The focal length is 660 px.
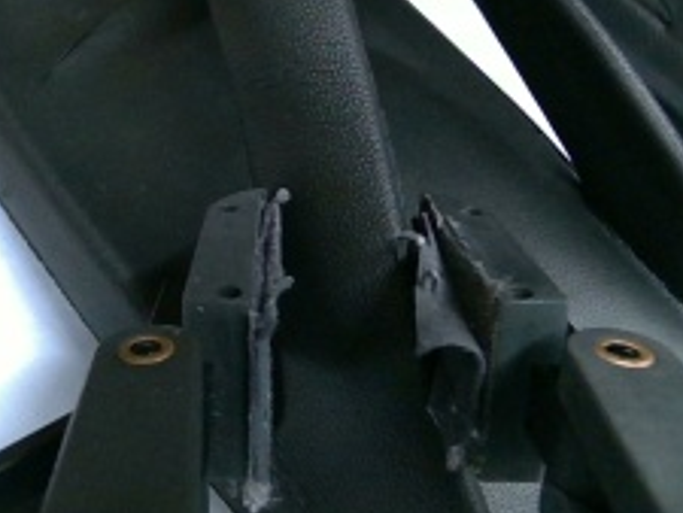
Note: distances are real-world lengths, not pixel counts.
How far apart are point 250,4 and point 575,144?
0.124 meters

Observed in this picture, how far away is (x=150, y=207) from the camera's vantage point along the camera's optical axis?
133 millimetres

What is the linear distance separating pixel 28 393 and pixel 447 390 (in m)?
0.083

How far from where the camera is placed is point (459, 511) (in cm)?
8.9

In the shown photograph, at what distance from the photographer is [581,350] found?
0.074m

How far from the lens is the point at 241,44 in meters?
0.102

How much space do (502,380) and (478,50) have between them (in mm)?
166

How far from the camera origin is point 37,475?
0.066 meters

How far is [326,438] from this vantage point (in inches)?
3.68

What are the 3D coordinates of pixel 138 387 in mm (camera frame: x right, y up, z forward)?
(-20, -13, 64)

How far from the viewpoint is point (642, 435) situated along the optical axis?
0.062 meters

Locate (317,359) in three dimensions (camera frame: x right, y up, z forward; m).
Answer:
(-0.004, -0.015, 0.096)

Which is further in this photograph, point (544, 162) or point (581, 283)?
point (544, 162)

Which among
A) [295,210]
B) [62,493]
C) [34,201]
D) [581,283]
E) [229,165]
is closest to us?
[62,493]

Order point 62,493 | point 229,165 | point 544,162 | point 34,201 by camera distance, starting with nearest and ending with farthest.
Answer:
point 62,493 → point 34,201 → point 229,165 → point 544,162

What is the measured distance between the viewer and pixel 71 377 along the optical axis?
0.127 meters

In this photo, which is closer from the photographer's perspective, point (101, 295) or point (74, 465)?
point (74, 465)

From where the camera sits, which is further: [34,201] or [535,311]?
[34,201]

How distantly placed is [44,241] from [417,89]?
11.7 centimetres

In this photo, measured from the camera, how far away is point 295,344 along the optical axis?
9.7 centimetres

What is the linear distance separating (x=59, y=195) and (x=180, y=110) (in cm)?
4.6

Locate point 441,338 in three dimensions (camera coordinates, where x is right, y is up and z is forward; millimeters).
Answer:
(12, -10, 82)
